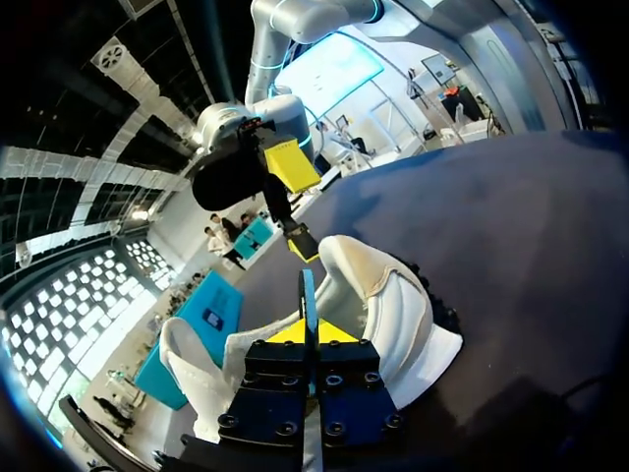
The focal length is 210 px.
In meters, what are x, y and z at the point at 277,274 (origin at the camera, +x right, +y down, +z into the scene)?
(-0.098, 0.095, 0.572)

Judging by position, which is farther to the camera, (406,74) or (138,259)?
(138,259)

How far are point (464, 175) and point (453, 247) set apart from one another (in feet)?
0.499

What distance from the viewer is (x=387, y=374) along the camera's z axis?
0.091 metres

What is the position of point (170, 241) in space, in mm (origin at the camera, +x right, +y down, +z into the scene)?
(-5551, 16, 6753)

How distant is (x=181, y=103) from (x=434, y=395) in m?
7.099

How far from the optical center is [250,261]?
1463 mm

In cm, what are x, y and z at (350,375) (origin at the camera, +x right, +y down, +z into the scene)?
(1.4, 5.1, 6.6)

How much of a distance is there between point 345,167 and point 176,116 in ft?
17.116

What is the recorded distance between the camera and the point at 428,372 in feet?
0.349

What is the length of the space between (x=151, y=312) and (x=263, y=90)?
8.299 metres

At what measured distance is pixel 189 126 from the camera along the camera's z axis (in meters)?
5.152

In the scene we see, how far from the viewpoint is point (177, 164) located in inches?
243.33

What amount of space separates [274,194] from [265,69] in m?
0.483

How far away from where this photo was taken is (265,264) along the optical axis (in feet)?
2.555

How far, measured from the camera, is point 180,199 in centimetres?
642.3

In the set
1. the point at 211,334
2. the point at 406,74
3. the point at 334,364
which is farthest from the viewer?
the point at 406,74

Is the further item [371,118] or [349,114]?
[349,114]

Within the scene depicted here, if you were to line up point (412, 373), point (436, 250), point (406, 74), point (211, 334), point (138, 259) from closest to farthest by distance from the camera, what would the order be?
point (412, 373), point (436, 250), point (211, 334), point (406, 74), point (138, 259)

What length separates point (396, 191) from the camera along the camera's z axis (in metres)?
0.400

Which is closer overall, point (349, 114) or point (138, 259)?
point (349, 114)

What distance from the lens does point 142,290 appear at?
19.022 ft

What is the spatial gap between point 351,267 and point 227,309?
511mm
